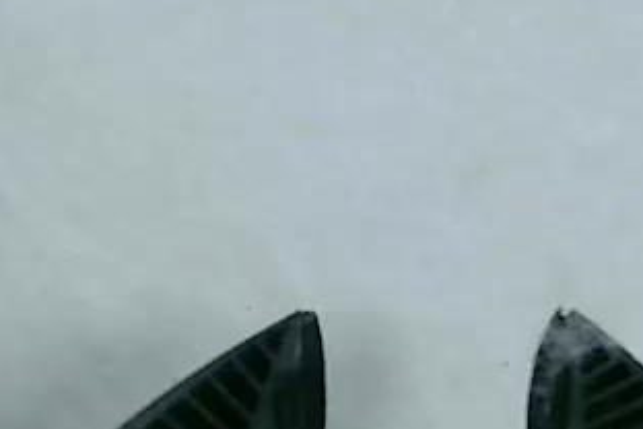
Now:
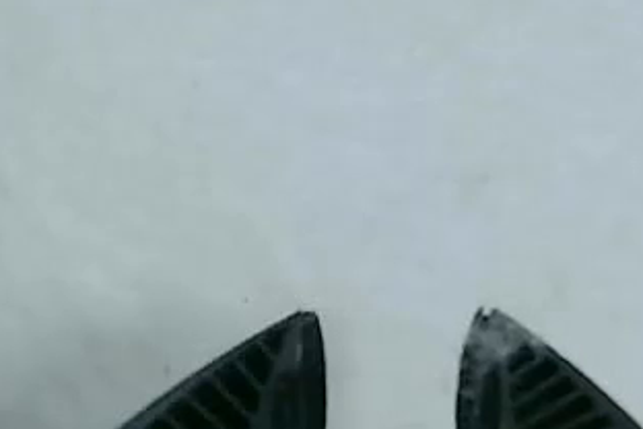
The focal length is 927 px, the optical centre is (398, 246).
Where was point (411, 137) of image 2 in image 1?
[404, 134]
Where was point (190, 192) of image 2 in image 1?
[187, 202]
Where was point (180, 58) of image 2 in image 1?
[170, 70]
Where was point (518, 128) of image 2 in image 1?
[512, 120]
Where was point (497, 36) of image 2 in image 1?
[486, 28]
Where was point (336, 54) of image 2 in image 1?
[325, 57]
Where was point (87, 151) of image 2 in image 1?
[82, 167]
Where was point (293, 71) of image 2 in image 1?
[283, 76]
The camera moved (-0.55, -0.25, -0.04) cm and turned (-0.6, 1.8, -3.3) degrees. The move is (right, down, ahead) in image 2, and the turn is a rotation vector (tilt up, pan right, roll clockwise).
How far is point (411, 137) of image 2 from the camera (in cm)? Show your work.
In image 1: (404, 134)
Lens distortion: small
Corrected for the turn = (404, 134) rotated by (0.6, -1.8, 3.3) degrees = (382, 124)
Parallax in x = 382 - 411 = -29 px
Pixels from centre = 382 - 398 = -16 px
Depth = (focal length × move right - pixels from centre × move ahead) / parallax = (927 × (-0.55) - (-16) × (-0.04)) / (-29) = (-509.85 - 0.64) / (-29) = -510.49 / (-29) = 17.6 cm
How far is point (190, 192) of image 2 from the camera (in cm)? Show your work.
In image 1: (187, 202)
Lens distortion: small
Corrected for the turn = (187, 202) rotated by (0.6, -1.8, 3.3) degrees = (159, 179)
Parallax in x = 159 - 190 = -31 px
Pixels from centre = 159 - 398 = -239 px
Depth = (focal length × move right - pixels from centre × move ahead) / parallax = (927 × (-0.55) - (-239) × (-0.04)) / (-31) = (-509.85 - 9.56) / (-31) = -519.41 / (-31) = 16.8 cm
